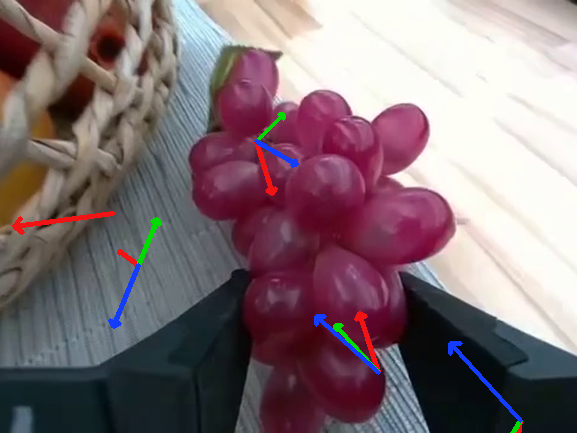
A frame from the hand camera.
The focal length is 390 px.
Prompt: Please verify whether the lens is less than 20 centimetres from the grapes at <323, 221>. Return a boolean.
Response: true

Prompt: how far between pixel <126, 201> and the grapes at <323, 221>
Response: Close to 10.6 centimetres.

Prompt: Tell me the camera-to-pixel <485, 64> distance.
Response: Close to 21.9 centimetres.

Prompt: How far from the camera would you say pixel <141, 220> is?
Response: Somewhere near 15.9 centimetres.

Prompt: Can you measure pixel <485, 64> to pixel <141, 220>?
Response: ~20.2 centimetres

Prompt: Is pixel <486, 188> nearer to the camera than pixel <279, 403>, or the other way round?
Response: Pixel <279, 403>, by the look of it.

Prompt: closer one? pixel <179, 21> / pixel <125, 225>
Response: The closer one is pixel <125, 225>.

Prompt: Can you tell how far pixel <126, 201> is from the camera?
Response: The depth is 16.5 centimetres.

